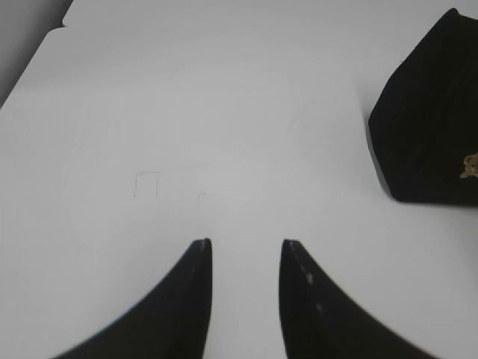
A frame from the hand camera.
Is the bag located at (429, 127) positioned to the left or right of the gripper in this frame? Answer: right
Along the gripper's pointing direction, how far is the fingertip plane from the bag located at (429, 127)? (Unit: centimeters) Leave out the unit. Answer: 24
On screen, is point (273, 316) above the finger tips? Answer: no
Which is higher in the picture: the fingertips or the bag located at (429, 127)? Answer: the bag located at (429, 127)
